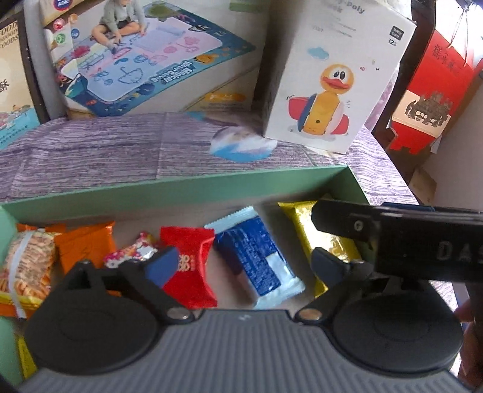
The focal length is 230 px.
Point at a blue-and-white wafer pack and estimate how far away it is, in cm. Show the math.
Pixel: (244, 242)
Edge pixels: (233, 272), (275, 244)
Span in the image = sqrt((275 - 233)**2 + (272 - 244)**2) = 50 px
Physical span ~ 4.5 cm
Depth = focal length * physical span / span in the image = 230 * 4.5 / 50 = 20.7 cm
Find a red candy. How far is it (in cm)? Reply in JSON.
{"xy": [188, 287], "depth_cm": 16.3}
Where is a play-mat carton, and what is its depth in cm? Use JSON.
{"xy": [121, 56], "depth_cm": 21.8}
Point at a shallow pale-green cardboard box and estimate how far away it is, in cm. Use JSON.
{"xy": [304, 183], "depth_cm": 22.5}
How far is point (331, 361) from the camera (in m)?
0.042
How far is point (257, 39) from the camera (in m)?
0.239
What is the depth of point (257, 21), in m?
0.217
